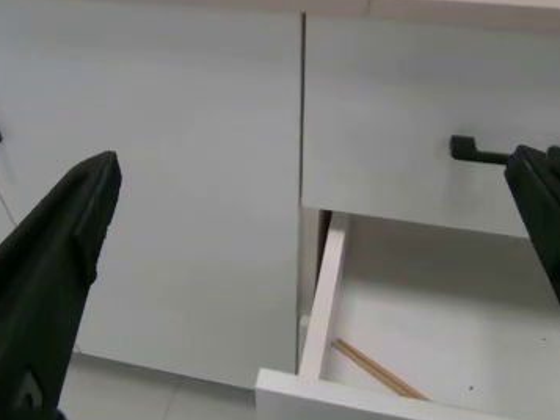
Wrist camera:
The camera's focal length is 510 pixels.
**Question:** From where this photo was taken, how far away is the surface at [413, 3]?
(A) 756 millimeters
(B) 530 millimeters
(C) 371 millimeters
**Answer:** C

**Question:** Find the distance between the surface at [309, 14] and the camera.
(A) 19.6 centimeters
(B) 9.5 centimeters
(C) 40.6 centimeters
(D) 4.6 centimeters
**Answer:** C

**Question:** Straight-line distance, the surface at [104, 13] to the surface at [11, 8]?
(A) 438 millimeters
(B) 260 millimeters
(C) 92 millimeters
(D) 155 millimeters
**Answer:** C

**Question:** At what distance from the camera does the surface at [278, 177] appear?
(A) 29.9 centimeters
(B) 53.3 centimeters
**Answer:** B

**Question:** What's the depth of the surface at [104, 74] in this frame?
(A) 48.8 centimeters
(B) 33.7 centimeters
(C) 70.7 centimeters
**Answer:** A

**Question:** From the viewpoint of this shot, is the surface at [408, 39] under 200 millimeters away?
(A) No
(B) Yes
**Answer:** A

